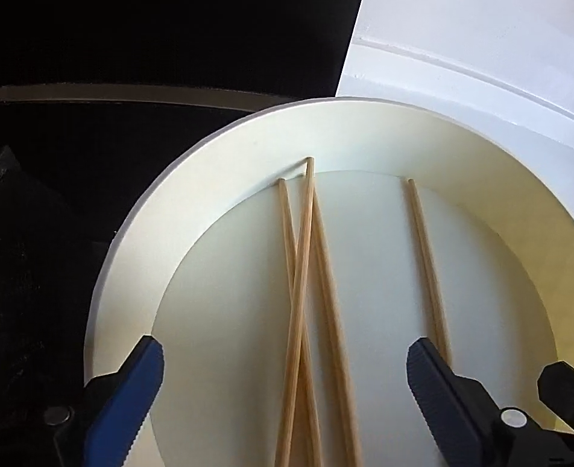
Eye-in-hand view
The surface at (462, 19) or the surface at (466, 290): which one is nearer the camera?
surface at (466, 290)
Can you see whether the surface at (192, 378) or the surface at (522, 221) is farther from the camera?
surface at (522, 221)
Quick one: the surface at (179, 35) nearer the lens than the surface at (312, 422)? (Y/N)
N
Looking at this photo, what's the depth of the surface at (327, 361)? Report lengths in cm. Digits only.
18.5
